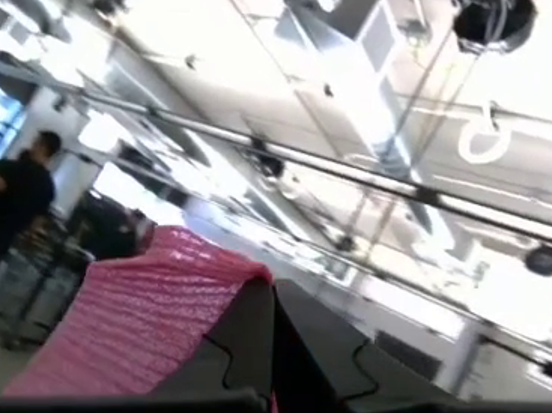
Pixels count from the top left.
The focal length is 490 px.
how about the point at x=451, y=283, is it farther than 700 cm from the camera No
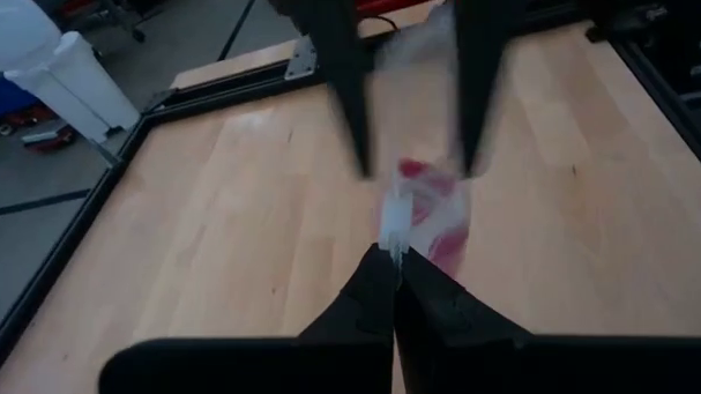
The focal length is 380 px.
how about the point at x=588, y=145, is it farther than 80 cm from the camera No
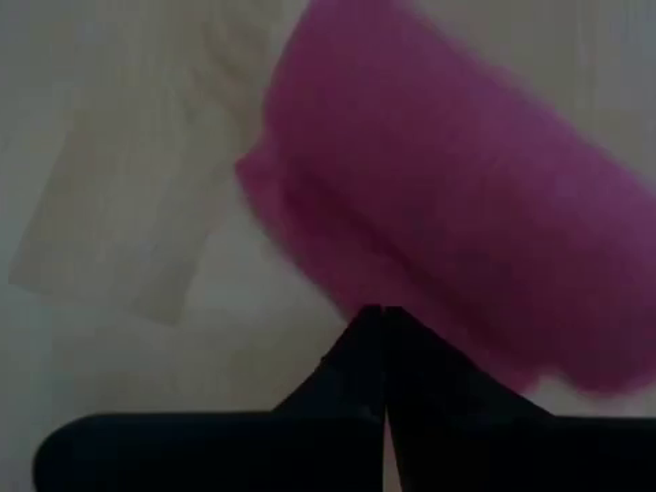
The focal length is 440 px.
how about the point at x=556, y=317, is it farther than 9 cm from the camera Yes
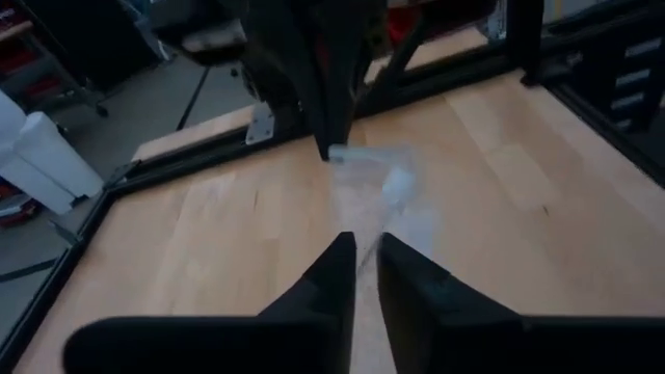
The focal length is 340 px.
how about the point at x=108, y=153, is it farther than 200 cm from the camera Yes
